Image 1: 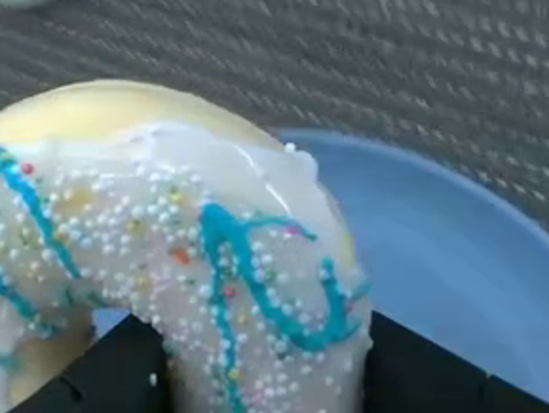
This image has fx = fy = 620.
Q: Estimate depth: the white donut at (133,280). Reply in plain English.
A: The white donut at (133,280) appears at a camera distance of 0.084 meters.
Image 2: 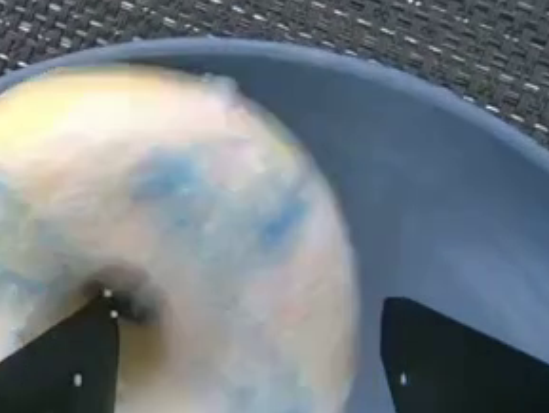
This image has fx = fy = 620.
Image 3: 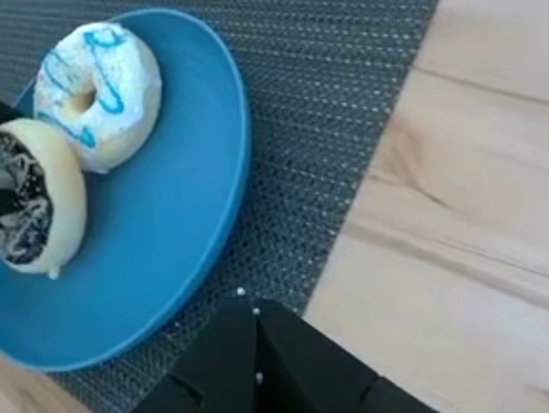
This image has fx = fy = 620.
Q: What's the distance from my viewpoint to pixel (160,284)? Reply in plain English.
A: Pixel (160,284) sits 0.293 meters from the camera.
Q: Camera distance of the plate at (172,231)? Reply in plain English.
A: In camera coordinates, the plate at (172,231) has a depth of 0.303 meters.
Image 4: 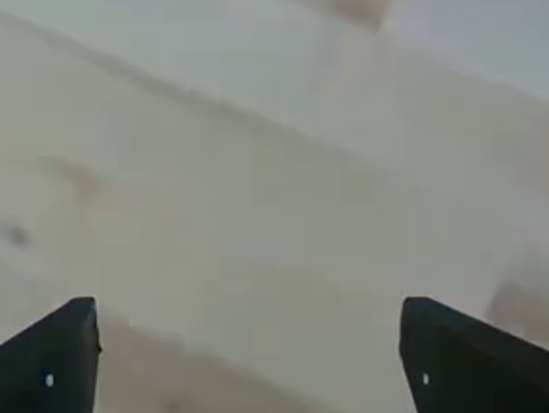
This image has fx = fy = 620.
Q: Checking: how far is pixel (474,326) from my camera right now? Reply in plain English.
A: Pixel (474,326) lies at roughly 0.097 meters from the camera.
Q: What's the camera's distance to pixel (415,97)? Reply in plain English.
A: The camera sees pixel (415,97) at a depth of 0.230 meters.
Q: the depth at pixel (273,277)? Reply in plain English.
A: From the lens, pixel (273,277) is about 0.239 meters away.
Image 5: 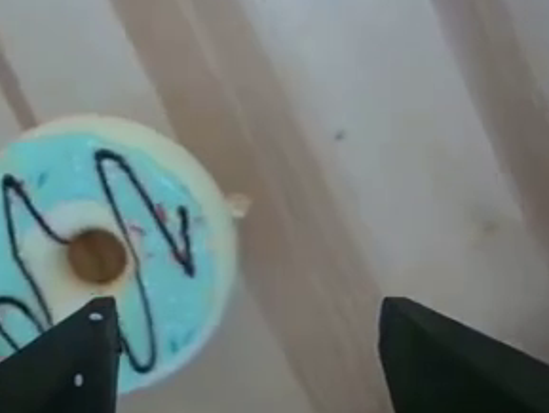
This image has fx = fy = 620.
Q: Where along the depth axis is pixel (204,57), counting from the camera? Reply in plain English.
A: The picture puts pixel (204,57) at a depth of 0.192 meters.
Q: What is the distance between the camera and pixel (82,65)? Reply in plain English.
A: The distance between the lens and pixel (82,65) is 0.187 meters.
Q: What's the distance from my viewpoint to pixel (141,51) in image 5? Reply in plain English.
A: The camera depth at pixel (141,51) in image 5 is 0.189 meters.
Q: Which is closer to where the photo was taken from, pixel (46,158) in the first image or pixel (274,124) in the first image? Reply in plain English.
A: In the depth comparison of pixel (46,158) in the first image and pixel (274,124) in the first image, the closer one is pixel (46,158) in the first image.
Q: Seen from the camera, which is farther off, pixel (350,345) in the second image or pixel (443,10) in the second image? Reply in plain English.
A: Comparing how far pixel (350,345) in the second image and pixel (443,10) in the second image are from the camera, the farther is pixel (443,10) in the second image.
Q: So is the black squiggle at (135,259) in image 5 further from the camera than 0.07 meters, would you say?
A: yes
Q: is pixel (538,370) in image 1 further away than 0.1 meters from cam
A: yes
